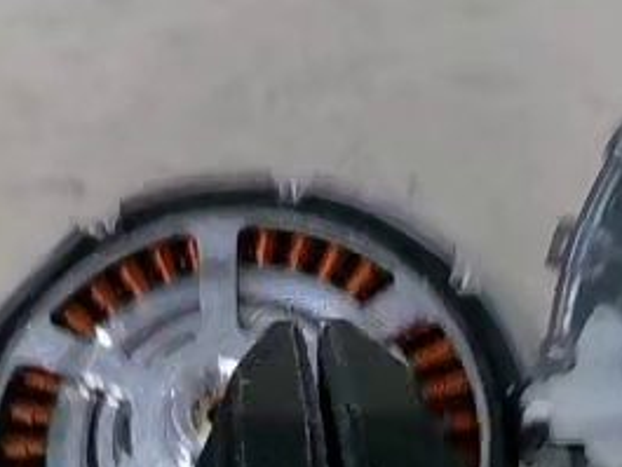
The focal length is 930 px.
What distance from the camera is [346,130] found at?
0.20 m

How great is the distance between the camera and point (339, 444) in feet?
0.26

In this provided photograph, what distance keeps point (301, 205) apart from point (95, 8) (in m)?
0.12

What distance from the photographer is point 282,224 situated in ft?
0.45

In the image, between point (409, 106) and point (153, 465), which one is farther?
point (409, 106)

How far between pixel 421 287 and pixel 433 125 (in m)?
0.08

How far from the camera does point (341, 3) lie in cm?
22.7

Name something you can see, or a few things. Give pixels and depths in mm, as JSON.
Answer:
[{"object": "spoked rotor", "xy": [137, 371], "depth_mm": 129}]

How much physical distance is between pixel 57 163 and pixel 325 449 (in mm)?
140

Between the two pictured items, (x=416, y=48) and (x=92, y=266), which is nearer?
(x=92, y=266)

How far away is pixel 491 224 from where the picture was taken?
0.19 meters

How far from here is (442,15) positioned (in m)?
0.22

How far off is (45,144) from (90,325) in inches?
3.04

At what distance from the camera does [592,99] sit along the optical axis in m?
0.20

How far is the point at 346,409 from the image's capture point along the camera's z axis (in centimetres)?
8.2

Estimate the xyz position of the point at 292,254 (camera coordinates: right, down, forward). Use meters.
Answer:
(-0.003, 0.003, 0.135)

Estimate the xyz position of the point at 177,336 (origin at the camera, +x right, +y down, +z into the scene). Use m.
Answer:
(-0.019, 0.014, 0.130)

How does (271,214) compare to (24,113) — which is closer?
(271,214)
